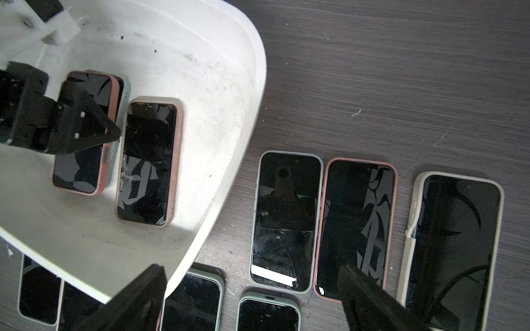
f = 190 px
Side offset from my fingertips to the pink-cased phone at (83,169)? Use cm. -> 23.0 centimetres left to line up with the pink-cased phone at (83,169).
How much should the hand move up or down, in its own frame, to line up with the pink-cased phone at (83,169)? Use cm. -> The TCP, moving up or down in the gripper's own frame to center on the pink-cased phone at (83,169), needs to go 2.3 centimetres down.
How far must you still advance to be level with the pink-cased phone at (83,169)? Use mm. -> 150 millimetres ahead.
